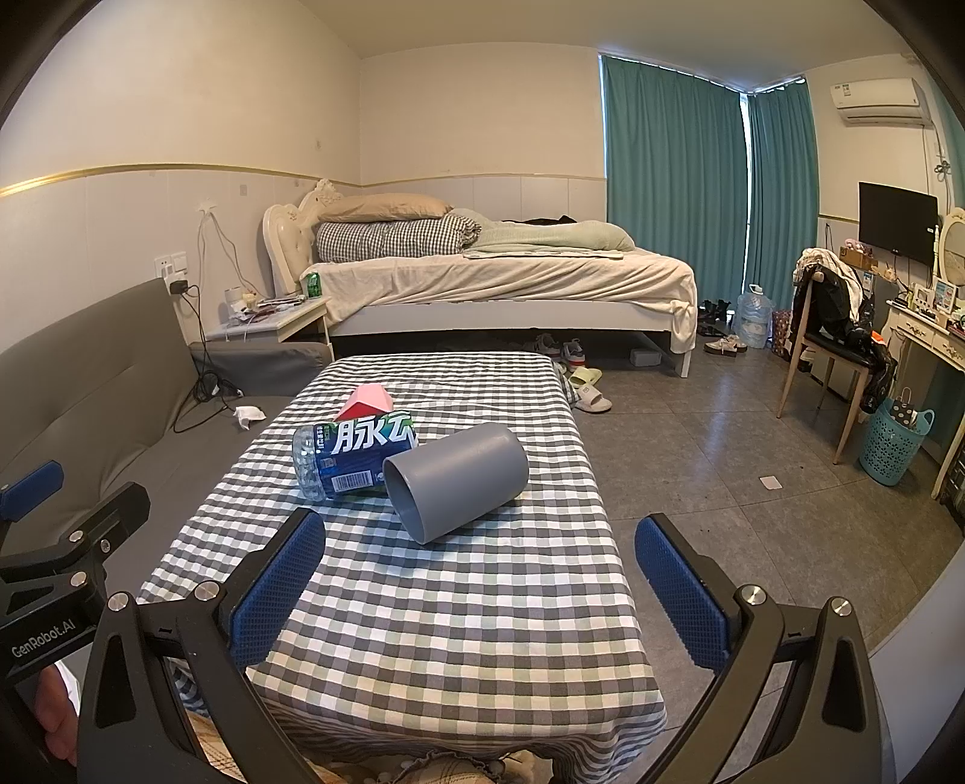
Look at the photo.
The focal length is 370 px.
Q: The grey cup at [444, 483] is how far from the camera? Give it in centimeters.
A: about 25 centimeters
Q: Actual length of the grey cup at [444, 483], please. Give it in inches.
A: about 5 inches
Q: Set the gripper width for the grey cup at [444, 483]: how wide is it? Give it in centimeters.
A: about 7 centimeters
